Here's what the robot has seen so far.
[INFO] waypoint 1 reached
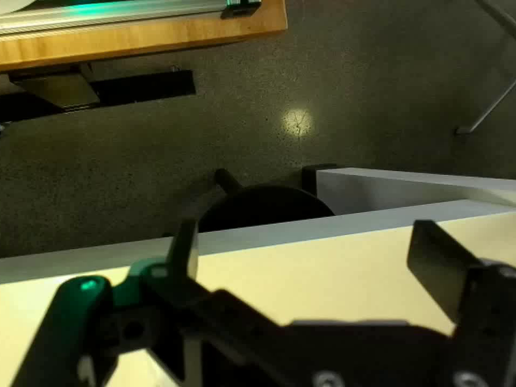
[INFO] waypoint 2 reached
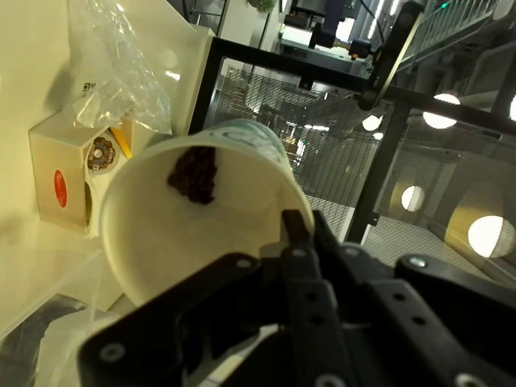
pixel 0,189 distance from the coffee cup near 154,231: 11.5 inches
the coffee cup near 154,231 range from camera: 7.6 inches
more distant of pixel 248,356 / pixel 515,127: pixel 515,127
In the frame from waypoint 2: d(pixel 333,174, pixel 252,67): 14.3 inches
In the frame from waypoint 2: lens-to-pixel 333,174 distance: 43.6 inches
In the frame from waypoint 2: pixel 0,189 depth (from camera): 15.3 inches
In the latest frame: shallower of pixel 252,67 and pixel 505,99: pixel 252,67
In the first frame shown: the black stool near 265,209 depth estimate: 34.8 inches
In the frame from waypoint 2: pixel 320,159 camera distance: 43.4 inches
